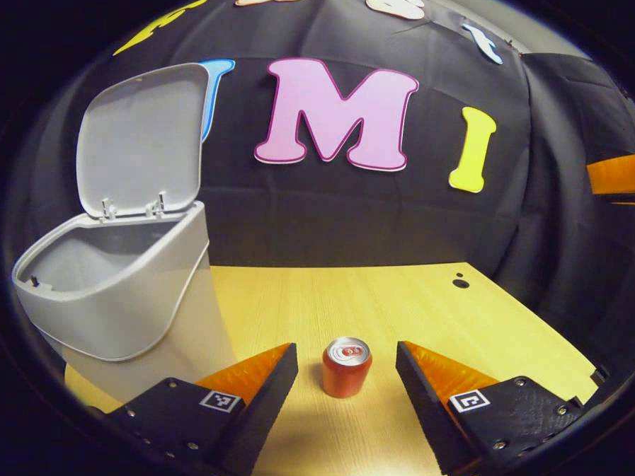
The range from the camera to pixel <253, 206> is fifty-three centimetres.
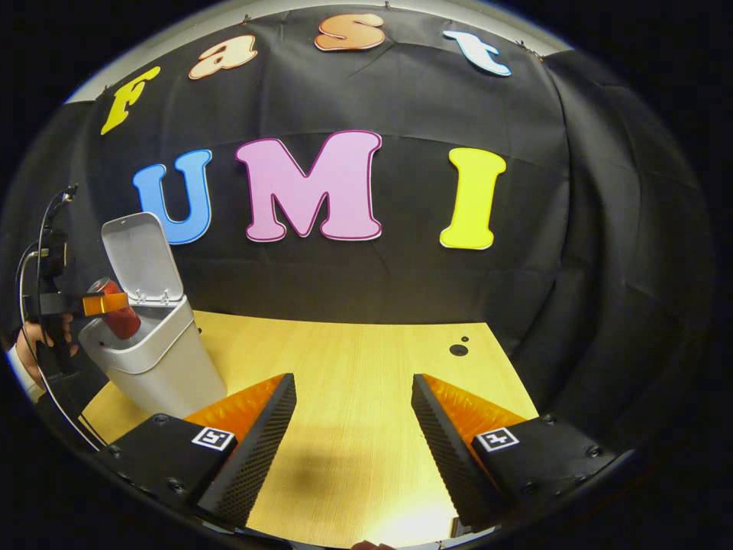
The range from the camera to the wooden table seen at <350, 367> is fifty-nine centimetres.
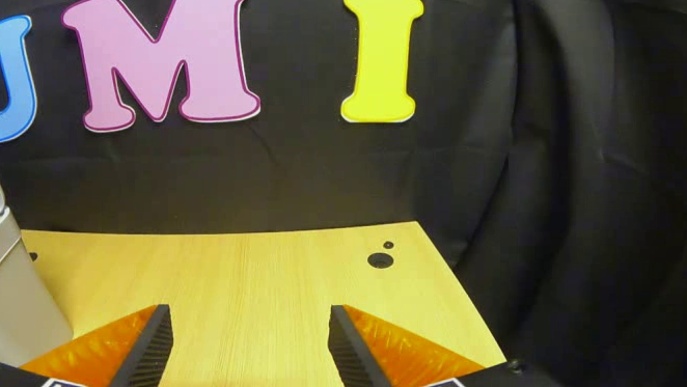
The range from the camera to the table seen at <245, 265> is sixty-six centimetres.
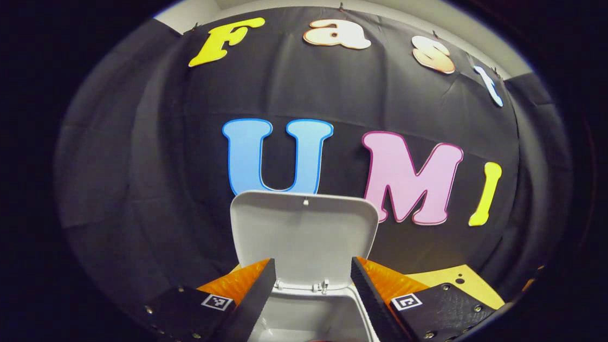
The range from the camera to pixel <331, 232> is twenty-one centimetres.
